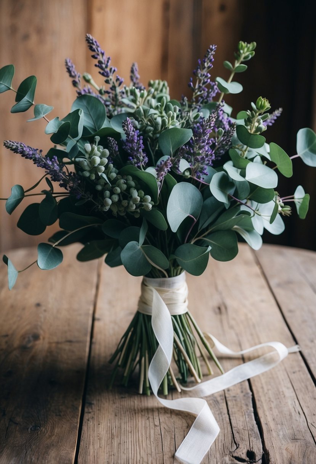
1. What's your best estimate of how long the lavender sprig at (47,165) is, in inches? Leave out the unit.
4.1
2. Let's figure out how wide the purple flower spike at (133,144) is. In inches, please. Leave out the unit.
0.9
3. how big is the eucalyptus leaf at (183,204) lengthwise
In inches, please. Leave out the unit.
2.3
4. Quick check: width of the bundle of stems at (147,347), in inches? Leave out the unit.
5.3
